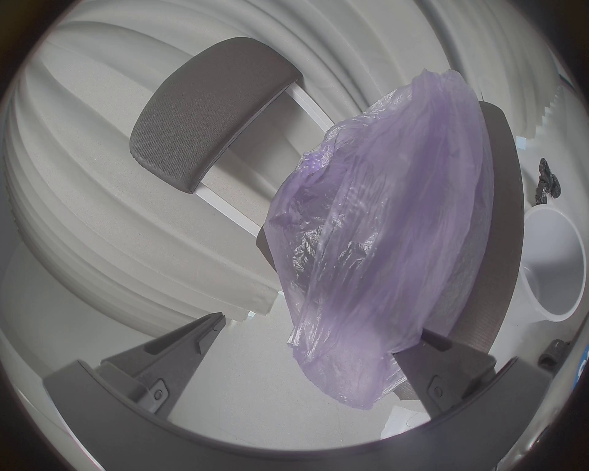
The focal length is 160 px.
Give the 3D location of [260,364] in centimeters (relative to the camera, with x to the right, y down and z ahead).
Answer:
(-16.2, 62.9, 64.1)

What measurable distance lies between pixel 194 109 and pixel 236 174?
0.195 m

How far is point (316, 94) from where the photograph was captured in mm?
314

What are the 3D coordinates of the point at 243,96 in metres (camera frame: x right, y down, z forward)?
(-0.102, -0.285, 0.248)

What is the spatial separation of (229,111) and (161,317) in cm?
139.6

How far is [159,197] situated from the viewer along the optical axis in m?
0.350

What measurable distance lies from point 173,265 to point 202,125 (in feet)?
1.699

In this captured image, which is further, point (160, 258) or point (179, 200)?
point (160, 258)

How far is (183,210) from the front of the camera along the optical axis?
0.394m

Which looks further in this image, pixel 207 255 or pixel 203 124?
pixel 207 255

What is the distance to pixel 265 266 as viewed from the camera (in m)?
0.590

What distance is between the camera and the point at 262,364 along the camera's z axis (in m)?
0.636

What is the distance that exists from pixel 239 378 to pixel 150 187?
976mm

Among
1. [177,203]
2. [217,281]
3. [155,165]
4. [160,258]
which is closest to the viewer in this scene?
[155,165]

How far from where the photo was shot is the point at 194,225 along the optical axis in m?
0.420

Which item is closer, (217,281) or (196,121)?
(196,121)

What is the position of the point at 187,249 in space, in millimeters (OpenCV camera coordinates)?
(-404, 48, 537)

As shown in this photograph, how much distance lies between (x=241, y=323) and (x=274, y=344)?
0.341 meters

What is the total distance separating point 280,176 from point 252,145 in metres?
0.118

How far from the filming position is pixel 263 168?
413 mm

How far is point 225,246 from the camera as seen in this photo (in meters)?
0.490

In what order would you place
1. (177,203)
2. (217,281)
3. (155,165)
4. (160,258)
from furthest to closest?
(217,281)
(160,258)
(177,203)
(155,165)

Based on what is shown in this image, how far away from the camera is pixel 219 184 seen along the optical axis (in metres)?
0.396
